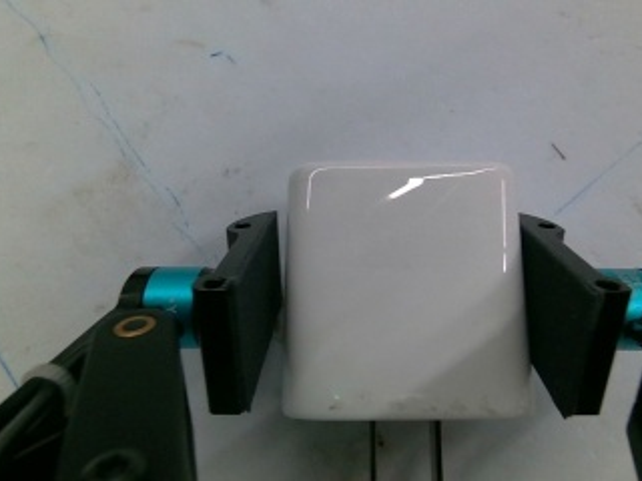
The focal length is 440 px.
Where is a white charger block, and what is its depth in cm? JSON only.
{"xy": [408, 345], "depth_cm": 7.7}
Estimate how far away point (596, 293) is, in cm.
6.4
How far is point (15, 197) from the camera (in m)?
0.11
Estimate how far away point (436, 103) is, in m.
0.12
